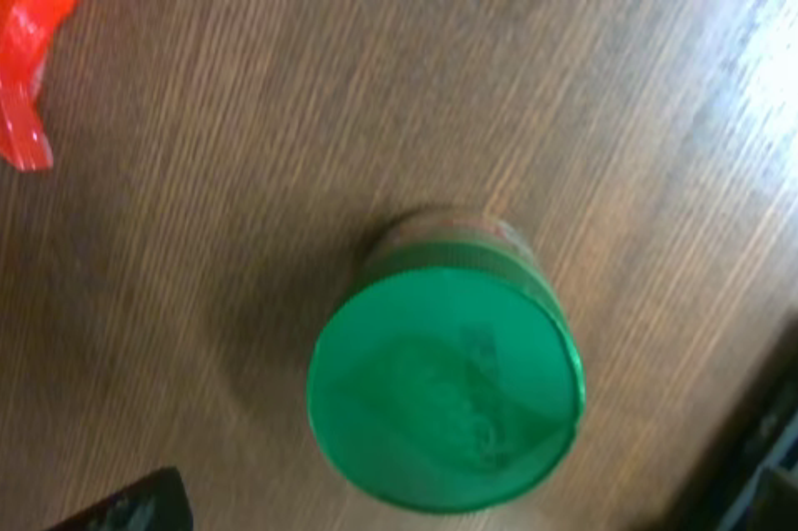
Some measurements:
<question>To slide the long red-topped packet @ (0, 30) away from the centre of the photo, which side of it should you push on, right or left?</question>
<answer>right</answer>
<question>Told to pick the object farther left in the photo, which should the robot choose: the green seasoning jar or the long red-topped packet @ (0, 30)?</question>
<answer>the long red-topped packet</answer>
